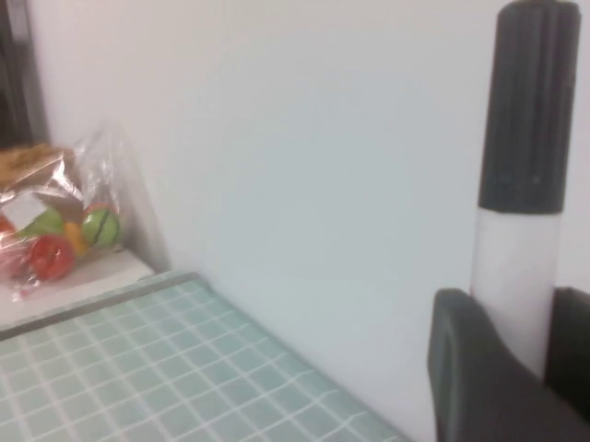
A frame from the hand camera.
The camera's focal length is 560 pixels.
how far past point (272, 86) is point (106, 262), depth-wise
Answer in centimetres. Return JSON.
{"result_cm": 44.0}
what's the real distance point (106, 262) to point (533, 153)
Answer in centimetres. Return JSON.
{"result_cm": 104.7}
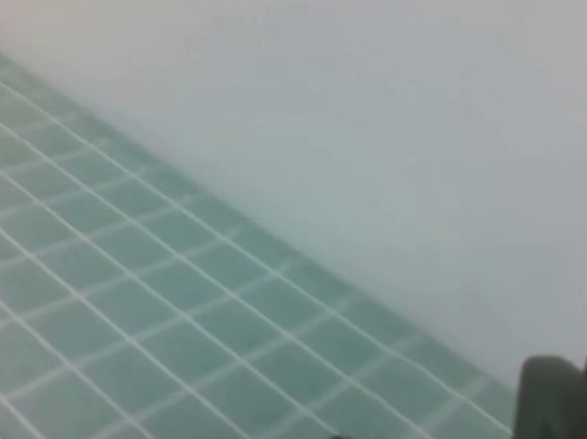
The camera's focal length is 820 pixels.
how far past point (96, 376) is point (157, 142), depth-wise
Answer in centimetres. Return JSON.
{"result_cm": 21.7}
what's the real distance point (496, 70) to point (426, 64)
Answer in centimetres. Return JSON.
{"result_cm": 4.1}
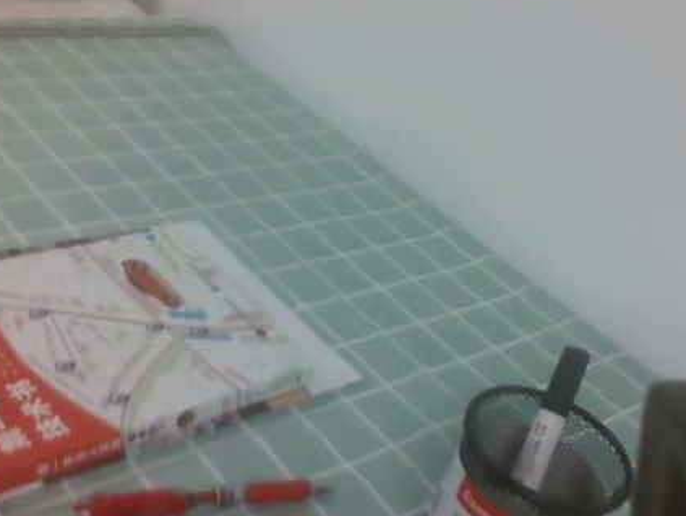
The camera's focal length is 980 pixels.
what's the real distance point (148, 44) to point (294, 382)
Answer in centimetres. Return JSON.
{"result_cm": 56.2}
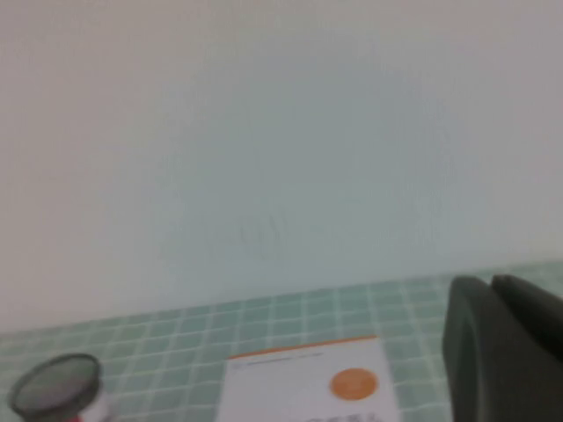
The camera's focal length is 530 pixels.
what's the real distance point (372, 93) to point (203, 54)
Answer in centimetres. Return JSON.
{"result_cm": 21.7}
